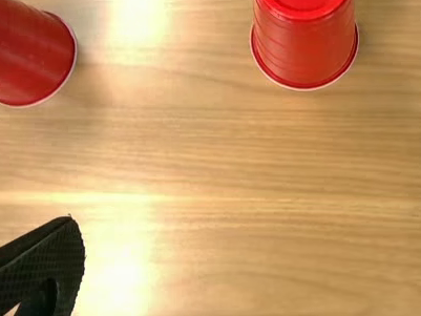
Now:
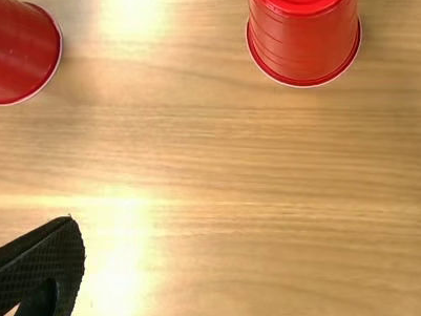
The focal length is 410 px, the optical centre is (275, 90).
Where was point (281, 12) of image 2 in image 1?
[285, 18]
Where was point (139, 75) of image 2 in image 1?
[149, 78]
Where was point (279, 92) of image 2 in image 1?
[282, 95]
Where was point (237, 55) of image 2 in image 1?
[242, 60]
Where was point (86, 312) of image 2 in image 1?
[98, 303]
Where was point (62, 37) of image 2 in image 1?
[77, 43]
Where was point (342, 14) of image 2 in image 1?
[340, 20]
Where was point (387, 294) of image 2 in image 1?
[384, 284]
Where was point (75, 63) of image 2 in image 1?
[88, 68]
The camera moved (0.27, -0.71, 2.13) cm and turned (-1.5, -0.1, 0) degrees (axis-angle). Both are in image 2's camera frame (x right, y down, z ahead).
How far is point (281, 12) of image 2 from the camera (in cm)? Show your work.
Match in image 1: (285, 18)
Lens distortion: small
With the camera's turn undone = (285, 18) rotated by (1.5, 0.1, 0) degrees = (286, 7)
Parallax in x = 286 - 281 = 5 px, too small to triangulate
Depth by eye ≈ 23.3 cm
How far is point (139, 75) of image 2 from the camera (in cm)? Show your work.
Match in image 1: (149, 78)
Lens distortion: small
With the camera's turn undone = (149, 78) rotated by (1.5, 0.1, 0) degrees = (150, 67)
Parallax in x = 150 - 139 = 11 px
Pixels from centre = 150 - 275 = -125 px
Depth = (focal length * move right - pixels from centre * move ahead) / parallax = (410 * 0.27 - (-125) * 2.13) / 11 = (110.7 - (-266.25)) / 11 = 376.95 / 11 = 34.3 cm
